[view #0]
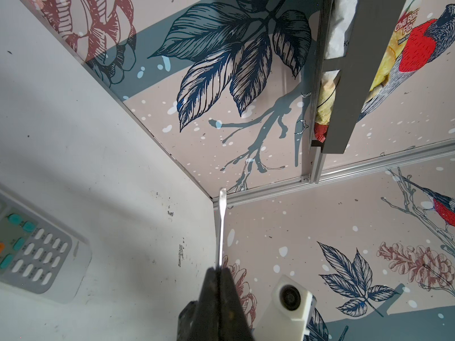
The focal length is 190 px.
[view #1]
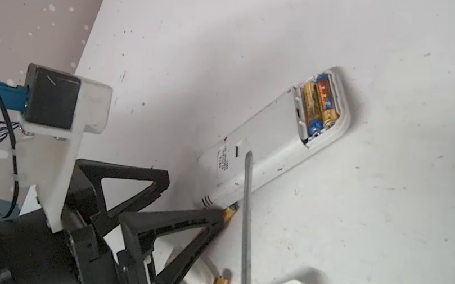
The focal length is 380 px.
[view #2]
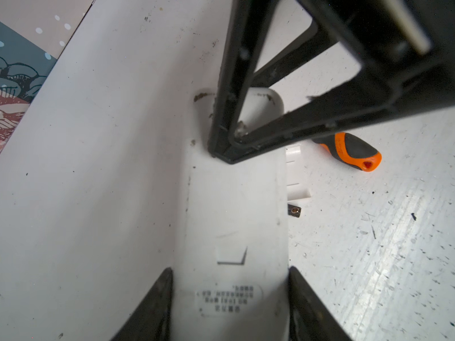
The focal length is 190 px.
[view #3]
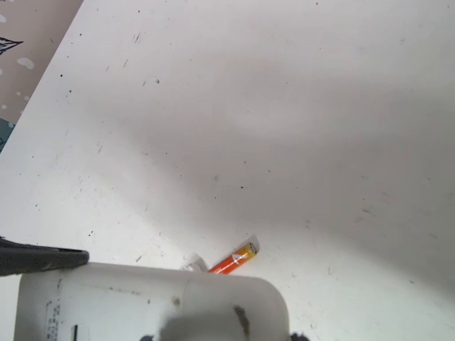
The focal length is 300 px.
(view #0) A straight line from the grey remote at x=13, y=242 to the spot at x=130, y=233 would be 15.8 cm long.
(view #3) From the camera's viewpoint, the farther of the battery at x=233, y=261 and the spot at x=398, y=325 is the battery at x=233, y=261.
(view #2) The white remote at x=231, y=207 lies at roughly 8.9 cm from the camera.
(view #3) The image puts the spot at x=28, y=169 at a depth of 47.1 cm.
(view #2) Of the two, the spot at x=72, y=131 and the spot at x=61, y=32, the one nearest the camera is the spot at x=72, y=131.
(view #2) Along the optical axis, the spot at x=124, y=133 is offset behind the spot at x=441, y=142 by 8.1 cm.
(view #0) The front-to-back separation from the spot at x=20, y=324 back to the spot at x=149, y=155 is 25.6 cm.
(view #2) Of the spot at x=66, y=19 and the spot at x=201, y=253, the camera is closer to the spot at x=201, y=253.
